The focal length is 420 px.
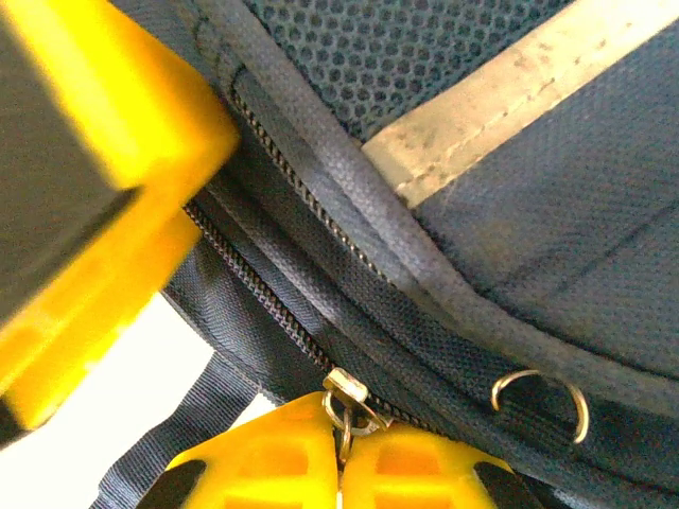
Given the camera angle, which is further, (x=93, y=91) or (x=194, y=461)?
(x=194, y=461)

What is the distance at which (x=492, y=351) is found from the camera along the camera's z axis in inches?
2.39

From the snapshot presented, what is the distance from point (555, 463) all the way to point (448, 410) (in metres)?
0.017

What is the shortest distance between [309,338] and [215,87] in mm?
46

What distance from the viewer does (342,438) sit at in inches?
2.79

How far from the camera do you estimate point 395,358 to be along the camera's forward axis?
2.65 inches

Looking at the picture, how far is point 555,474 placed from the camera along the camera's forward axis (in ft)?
0.206

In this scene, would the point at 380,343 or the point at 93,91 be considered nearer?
the point at 93,91

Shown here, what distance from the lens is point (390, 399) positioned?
71mm

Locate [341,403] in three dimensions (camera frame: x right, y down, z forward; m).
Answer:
(0.000, 0.028, 0.080)

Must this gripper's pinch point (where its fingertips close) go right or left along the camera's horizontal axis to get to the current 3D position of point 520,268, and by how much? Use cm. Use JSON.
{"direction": "right", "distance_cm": 2.6}

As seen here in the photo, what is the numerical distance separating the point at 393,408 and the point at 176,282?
56 mm

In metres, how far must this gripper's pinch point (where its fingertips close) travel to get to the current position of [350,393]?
0.026

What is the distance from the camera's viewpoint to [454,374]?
0.213ft

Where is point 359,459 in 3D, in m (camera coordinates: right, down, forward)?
(0.003, 0.031, 0.065)

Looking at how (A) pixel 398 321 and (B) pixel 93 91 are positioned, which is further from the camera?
(A) pixel 398 321

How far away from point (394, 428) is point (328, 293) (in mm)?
27

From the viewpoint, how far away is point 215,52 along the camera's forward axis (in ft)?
0.215

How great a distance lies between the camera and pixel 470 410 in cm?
6.4

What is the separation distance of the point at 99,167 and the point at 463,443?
6.6 centimetres

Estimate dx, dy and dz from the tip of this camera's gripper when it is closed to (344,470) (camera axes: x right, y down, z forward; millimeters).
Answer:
(0, -4, -30)

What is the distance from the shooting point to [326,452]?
66 millimetres

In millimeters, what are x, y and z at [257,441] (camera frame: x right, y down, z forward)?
(-14, 31, 70)

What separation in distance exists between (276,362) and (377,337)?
0.031 meters
